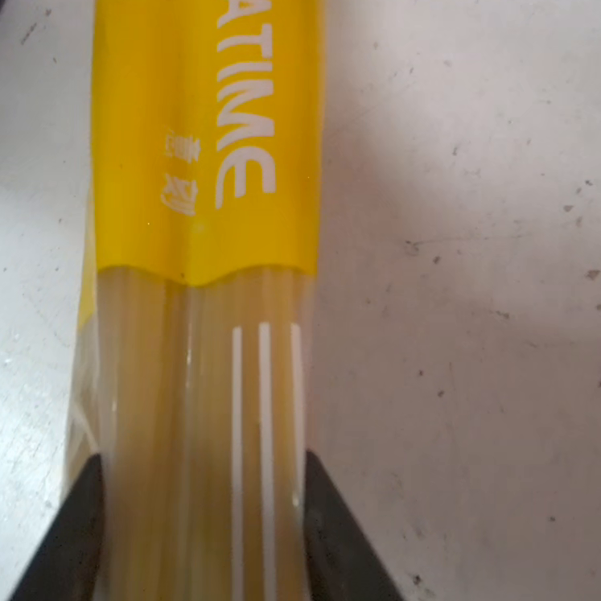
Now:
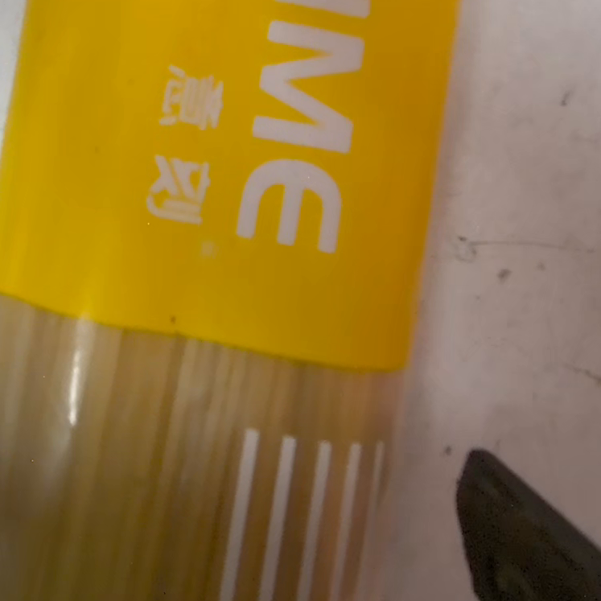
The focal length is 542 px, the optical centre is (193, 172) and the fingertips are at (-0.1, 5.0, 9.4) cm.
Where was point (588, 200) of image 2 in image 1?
[480, 208]
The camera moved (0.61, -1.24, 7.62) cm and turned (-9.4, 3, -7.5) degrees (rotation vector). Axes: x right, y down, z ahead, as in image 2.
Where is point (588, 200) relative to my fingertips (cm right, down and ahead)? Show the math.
Match in image 1: (480, 208)
Lens distortion: small
Without the rotation = (480, 208) rotated by (9.4, -3, 7.5) degrees = (443, 154)
Disparity in x = 443 - 588 = -145 px
Pixels from centre = 443 - 193 = 250 px
Depth = (focal length * move right - pixels from centre * move ahead) / disparity = (542 * 0.61 - 250 * 7.62) / (-145) = (330.62 - 1905) / (-145) = -1574.38 / (-145) = 10.9 cm
Right of the camera = (x - centre x) * depth / focal length = (588 - 193) * 10.9 / 542 = 7.9 cm
Down from the camera = (y - centre y) * depth / focal length = (200 - 172) * 10.9 / 542 = 0.6 cm
From the fingertips = (right, down, depth) - fingertips = (7.9, 0.6, 10.9) - (-0.1, 5.0, 9.4) = (8.0, -4.4, 1.5) cm
Between the fingers? no
